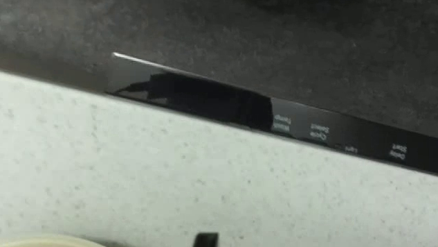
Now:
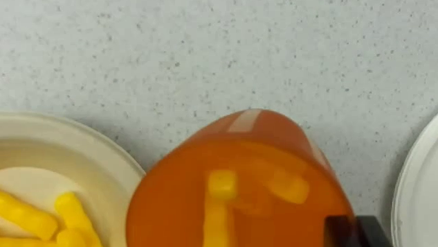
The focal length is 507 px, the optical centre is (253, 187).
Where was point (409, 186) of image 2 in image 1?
out of view
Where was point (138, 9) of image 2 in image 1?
[229, 186]
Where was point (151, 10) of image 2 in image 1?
[239, 190]
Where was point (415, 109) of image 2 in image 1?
out of view
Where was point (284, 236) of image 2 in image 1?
out of view
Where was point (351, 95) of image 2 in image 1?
out of view
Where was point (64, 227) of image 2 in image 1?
out of view
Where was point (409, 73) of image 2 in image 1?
out of view
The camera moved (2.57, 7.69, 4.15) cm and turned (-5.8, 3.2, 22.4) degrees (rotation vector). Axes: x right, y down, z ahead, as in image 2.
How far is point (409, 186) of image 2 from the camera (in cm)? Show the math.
Match in image 1: out of view, so can't triangulate
Depth ~ 35.5 cm
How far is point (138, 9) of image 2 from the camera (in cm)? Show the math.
Match in image 1: (229, 186)
Lens distortion: small
Without the rotation = (229, 186) rotated by (5.8, -3.2, -22.4) degrees = (193, 151)
Shift in y = 151 - 9 = 142 px
Pixels from centre = 151 - 187 = -36 px
Depth = (focal length * move down - pixels from centre * move ahead) / shift = (507 * 7.69 - (-36) * 4.15) / 142 = (3898.83 - (-149.4)) / 142 = 4048.23 / 142 = 28.5 cm
